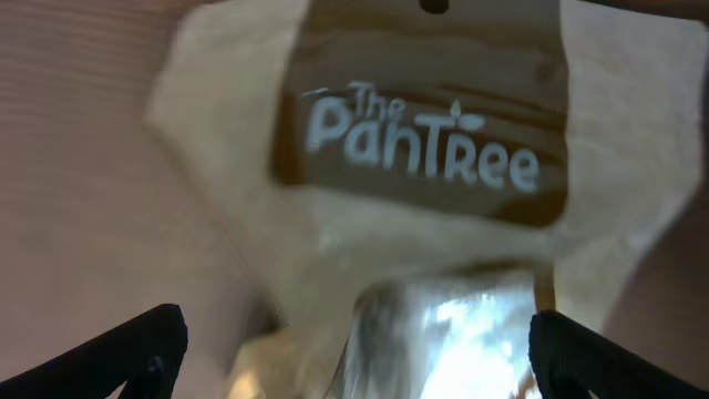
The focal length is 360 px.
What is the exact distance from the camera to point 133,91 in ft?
0.428

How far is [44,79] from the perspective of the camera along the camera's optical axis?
13.4cm

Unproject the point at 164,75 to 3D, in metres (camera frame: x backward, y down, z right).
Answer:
(-0.127, -0.045, -0.069)

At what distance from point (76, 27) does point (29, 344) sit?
14.5 cm

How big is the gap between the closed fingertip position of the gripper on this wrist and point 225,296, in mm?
73

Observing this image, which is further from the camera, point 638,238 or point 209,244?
point 209,244

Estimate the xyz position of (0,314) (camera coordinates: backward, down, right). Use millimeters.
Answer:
(-165, 53, -165)

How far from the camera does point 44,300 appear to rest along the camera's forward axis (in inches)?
6.28

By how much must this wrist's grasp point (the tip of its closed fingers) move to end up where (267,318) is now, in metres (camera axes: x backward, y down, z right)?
(-0.050, 0.014, -0.035)

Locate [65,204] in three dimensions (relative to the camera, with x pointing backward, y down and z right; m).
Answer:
(-0.146, 0.002, -0.120)

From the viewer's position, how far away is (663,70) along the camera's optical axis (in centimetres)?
10.6

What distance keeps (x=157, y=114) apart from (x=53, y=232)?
73 millimetres

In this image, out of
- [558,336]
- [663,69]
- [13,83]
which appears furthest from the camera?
[13,83]

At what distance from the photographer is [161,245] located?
144 mm

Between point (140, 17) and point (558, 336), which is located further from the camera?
point (140, 17)

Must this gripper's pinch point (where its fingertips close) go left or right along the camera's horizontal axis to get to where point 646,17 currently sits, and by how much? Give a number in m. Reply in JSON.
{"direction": "right", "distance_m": 0.085}

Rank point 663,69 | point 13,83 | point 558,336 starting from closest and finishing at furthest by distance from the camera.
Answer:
point 558,336 → point 663,69 → point 13,83

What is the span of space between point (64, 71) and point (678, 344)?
9.52 inches

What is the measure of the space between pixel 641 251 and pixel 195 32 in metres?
0.167

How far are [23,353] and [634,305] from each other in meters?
0.260

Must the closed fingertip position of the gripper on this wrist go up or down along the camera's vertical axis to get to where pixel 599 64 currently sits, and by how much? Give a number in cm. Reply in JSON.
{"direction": "up", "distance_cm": 7.4}

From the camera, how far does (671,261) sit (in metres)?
0.118

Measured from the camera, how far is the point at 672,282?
0.392 feet

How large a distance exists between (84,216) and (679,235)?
219mm

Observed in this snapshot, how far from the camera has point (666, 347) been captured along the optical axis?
0.125 meters

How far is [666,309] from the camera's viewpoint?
0.400 feet

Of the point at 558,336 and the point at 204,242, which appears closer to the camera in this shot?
the point at 558,336
